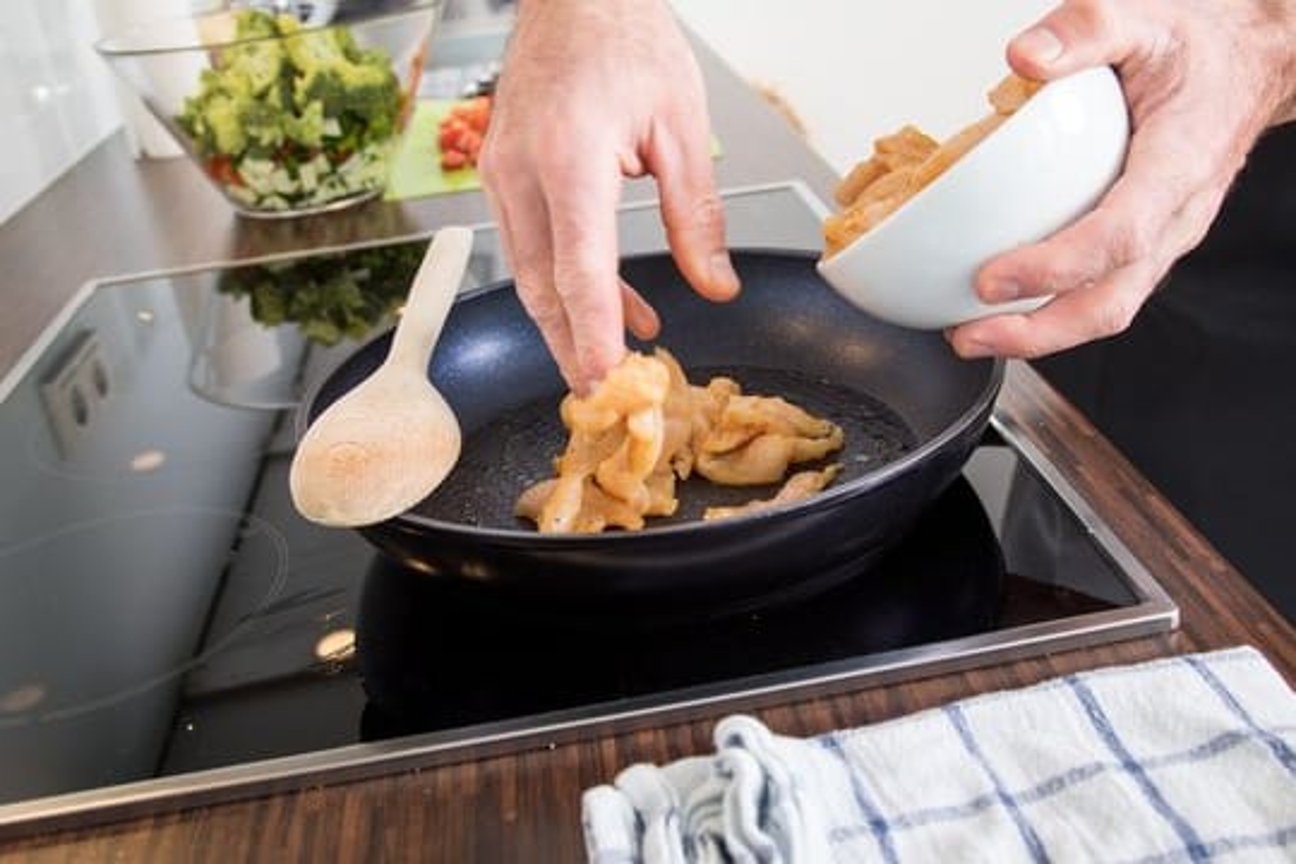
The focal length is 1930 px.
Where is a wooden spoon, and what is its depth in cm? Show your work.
Position in the image: (390, 414)
Endpoints: (339, 524), (469, 231)
Apparent span = sqrt((469 - 339)**2 + (524 - 231)**2) = 321 px
Actual span ~ 12.8 cm
Distance = focal length * actual span / apparent span = 1930 * 12.8 / 321 = 77.0 cm
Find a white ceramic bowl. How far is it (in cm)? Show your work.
Position in the image: (990, 207)
Endpoints: (862, 308), (1124, 97)
Apparent span = sqrt((1124 - 862)**2 + (308 - 97)**2) = 336 px
Actual span ~ 11.9 cm
Distance = focal length * actual span / apparent span = 1930 * 11.9 / 336 = 68.4 cm
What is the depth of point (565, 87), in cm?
75.6
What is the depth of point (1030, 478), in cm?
79.9
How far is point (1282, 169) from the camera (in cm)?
103.9
